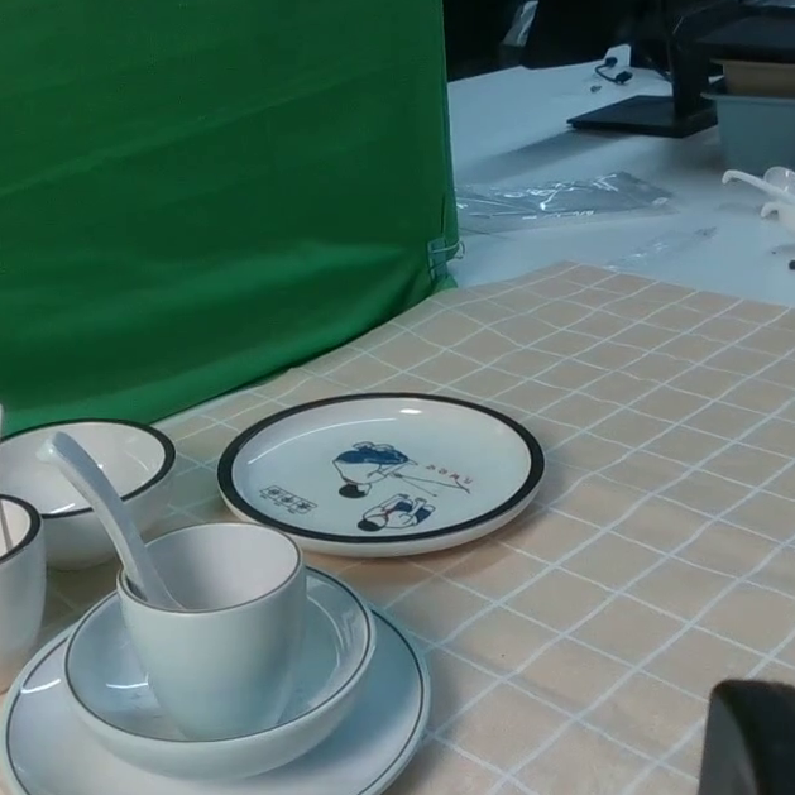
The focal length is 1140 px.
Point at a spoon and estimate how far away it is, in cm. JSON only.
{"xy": [63, 453], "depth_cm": 42.3}
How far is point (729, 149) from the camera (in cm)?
131.0
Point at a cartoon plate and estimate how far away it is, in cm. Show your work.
Location: (384, 472)
Edge pixels: (219, 475), (541, 475)
Apparent size = 541 - 219 = 322 px
True size ≈ 18.4 cm
Distance from the camera = focal length · true size / apparent size = 1140 · 18.4 / 322 = 65.1 cm
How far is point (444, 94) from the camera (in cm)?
91.0
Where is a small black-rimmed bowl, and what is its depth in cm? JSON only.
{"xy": [132, 446], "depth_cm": 63.3}
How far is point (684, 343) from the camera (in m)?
0.869
